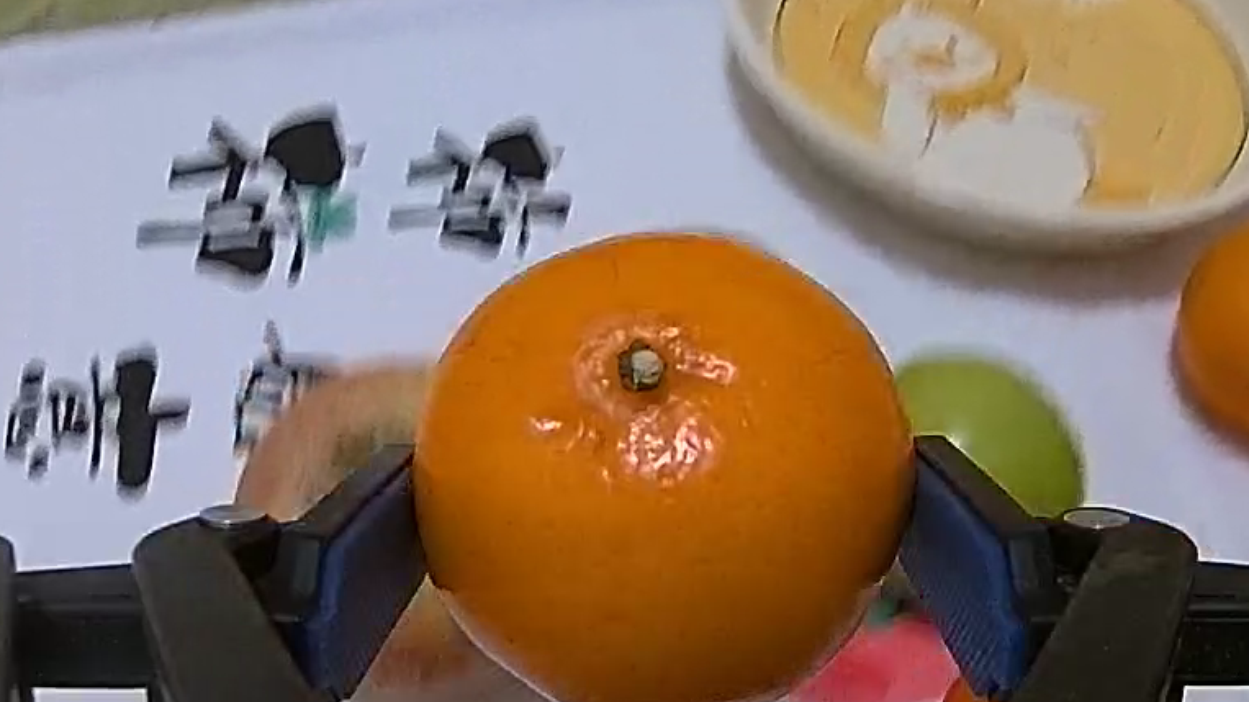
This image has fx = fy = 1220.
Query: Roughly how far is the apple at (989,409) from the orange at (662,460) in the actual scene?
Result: 152 millimetres.
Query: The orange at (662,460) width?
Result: 55 millimetres.
